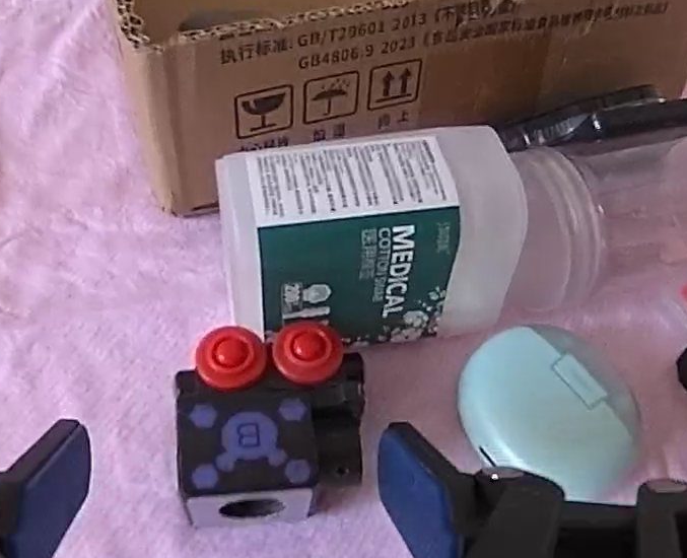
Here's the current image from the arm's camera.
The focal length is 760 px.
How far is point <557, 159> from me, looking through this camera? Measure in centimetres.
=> Depth: 23.5 centimetres.
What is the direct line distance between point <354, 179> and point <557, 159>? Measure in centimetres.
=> Somewhere around 7.4 centimetres.
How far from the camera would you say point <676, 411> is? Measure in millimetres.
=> I'd say 238 millimetres.
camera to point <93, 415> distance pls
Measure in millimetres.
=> It's about 223 millimetres away.
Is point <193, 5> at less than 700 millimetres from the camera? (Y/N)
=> Y
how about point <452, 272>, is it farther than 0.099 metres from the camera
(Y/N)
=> Y
